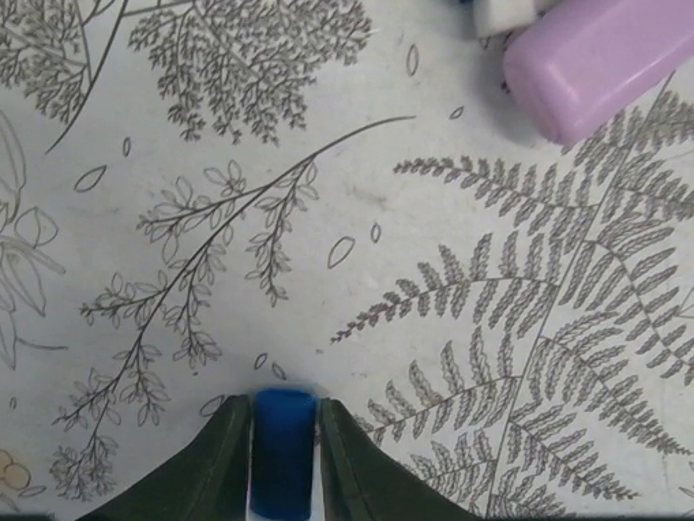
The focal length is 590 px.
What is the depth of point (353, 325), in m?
0.144
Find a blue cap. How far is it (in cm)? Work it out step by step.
Location: (282, 408)
Opposite edges: (279, 520), (286, 388)
Apparent size = √((286 - 279)² + (520 - 388)²) = 132 px
True size ≈ 3.3 cm
Depth = focal length × true size / apparent size = 590 × 3.3 / 132 = 14.8 cm
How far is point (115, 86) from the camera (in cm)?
12.5
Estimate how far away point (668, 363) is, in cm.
14.8
